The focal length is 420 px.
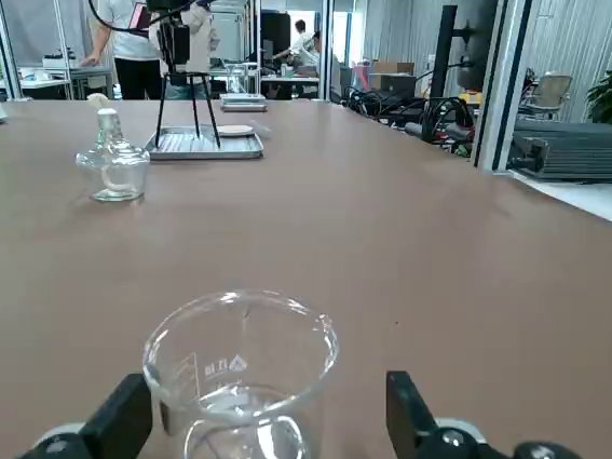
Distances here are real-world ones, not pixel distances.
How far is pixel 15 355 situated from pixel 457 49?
143.8 cm

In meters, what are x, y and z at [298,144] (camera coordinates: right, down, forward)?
(-0.015, -0.166, 0.816)

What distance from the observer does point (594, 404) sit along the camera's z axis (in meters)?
0.209

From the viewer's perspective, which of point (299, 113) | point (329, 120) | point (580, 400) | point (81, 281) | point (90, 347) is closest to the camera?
point (580, 400)

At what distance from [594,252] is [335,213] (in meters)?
0.244

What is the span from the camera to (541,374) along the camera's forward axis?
0.749 ft

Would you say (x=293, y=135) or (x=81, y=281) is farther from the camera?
(x=293, y=135)

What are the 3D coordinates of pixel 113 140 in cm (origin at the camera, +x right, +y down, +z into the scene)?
(-21.6, -9.9, 46.1)

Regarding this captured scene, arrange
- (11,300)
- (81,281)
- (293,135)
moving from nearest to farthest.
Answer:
1. (11,300)
2. (81,281)
3. (293,135)

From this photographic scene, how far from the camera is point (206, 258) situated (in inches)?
13.40

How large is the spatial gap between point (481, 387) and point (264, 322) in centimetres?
12.9

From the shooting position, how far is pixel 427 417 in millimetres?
109

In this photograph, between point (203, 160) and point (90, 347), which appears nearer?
point (90, 347)

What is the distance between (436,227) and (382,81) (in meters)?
1.243

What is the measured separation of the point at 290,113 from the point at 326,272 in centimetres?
101.0

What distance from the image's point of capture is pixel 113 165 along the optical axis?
1.480ft

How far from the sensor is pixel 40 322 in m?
0.251

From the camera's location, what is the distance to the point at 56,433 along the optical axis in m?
0.098

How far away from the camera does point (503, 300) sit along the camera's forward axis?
0.977 ft

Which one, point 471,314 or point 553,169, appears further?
point 553,169

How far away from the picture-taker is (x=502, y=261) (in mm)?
358

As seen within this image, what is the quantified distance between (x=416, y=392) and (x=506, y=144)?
0.587 metres

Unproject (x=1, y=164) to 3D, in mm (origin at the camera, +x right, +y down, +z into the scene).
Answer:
(-451, -96, 601)
